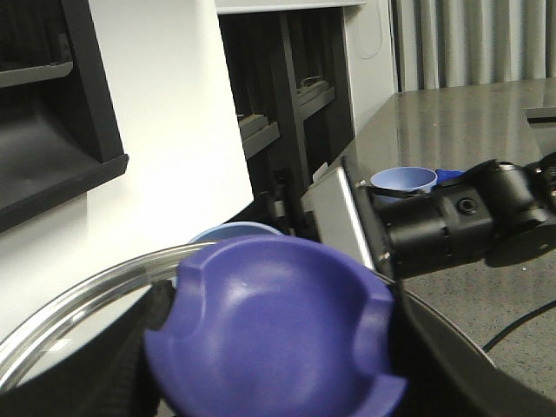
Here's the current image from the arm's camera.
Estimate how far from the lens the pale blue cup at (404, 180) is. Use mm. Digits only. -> 997
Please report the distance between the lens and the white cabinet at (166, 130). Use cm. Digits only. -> 65.0
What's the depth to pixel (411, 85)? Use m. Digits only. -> 2.321
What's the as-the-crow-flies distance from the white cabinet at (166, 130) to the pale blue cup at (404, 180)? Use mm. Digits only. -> 584
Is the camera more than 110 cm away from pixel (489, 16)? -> yes
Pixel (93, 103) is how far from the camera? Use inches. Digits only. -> 17.6
